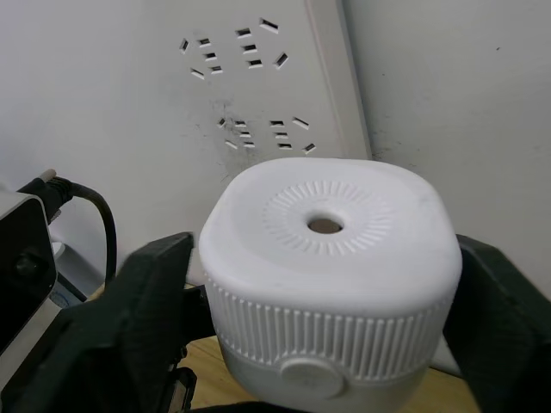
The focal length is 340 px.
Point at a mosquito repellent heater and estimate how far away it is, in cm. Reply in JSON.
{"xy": [331, 255], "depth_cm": 7.2}
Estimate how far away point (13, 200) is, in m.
0.103
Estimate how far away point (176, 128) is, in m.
0.236
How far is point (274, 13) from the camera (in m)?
0.134
